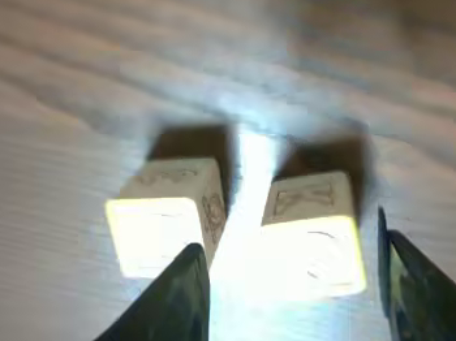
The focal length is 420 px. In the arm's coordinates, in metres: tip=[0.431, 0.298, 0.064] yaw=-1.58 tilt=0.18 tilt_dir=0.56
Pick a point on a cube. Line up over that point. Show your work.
Cube: at (308, 257)
Spot straight below the gripper: (300, 160)
Gap right in the picture: about 0.005 m
Gap up in the picture: about -0.021 m
Picture right, in the arm's axes = (cos(yaw), sin(yaw)) = (cos(-1.58), sin(-1.58)) = (-0.009, -1.000)
Picture up, in the arm's axes = (-sin(yaw), cos(yaw)) = (1.000, -0.009)
Move = gap right * picture right + gap up * picture up = 0.005 * (-0.009, -1.000) + (-0.021) * (1.000, -0.009) = (-0.021, -0.005) m
New position = tip + move = (0.431, 0.298) + (-0.021, -0.005) = (0.410, 0.293) m
Length of the move = sqrt((-0.021)^2 + (-0.005)^2) = 0.022 m
Lined up already (within 0.02 m)? 0.022 >= 0.02, so no
